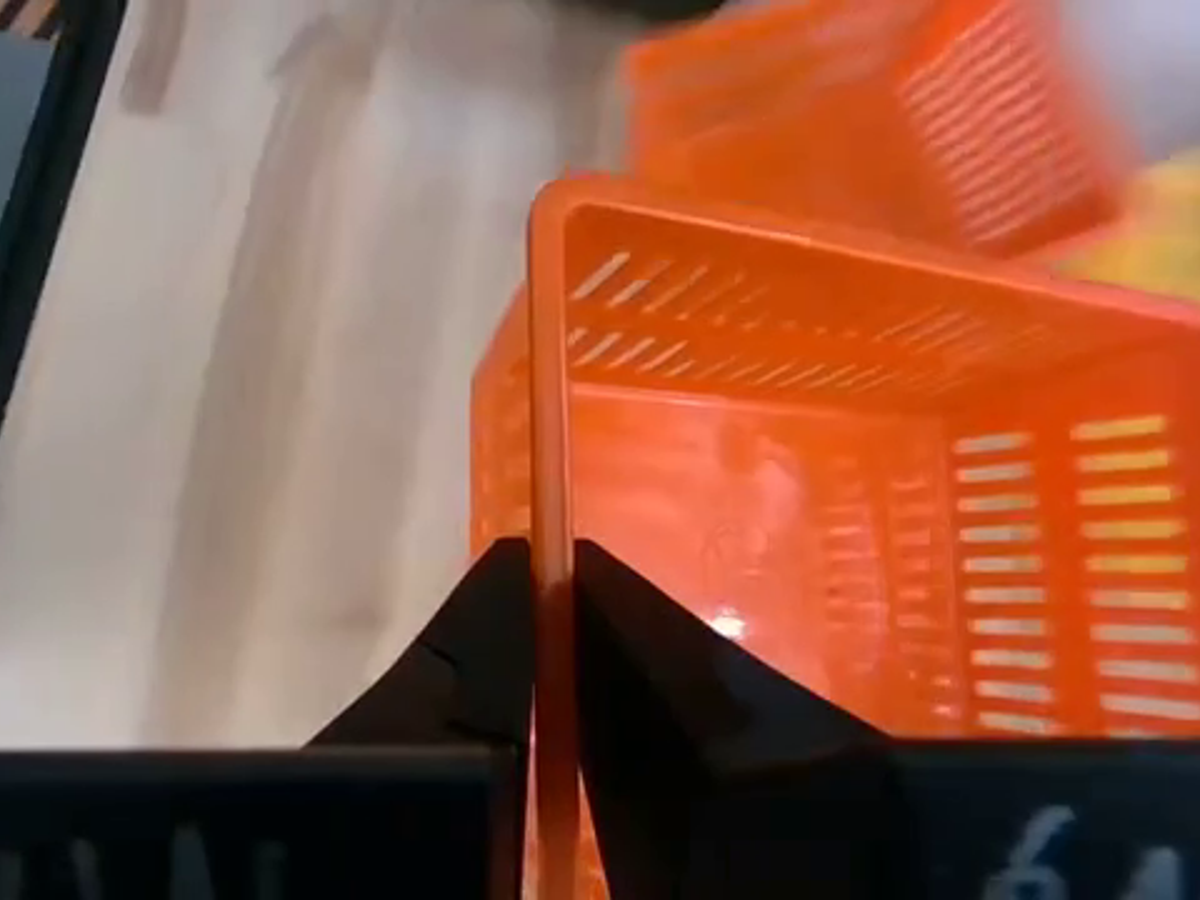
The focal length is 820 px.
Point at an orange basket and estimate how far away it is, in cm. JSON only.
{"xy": [886, 116], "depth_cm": 31.5}
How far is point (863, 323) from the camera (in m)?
0.15
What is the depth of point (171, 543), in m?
0.27
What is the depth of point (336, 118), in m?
0.31
